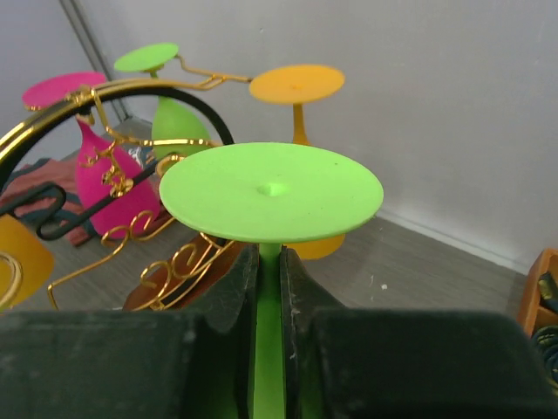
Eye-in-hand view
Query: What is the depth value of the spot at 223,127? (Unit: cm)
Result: 36.5 cm.
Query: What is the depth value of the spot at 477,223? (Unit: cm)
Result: 44.5 cm.
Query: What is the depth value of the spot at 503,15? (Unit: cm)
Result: 29.7 cm.
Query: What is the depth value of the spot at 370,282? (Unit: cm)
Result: 43.6 cm.
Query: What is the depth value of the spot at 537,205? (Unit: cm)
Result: 38.2 cm.
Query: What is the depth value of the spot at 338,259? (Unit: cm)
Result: 46.6 cm.
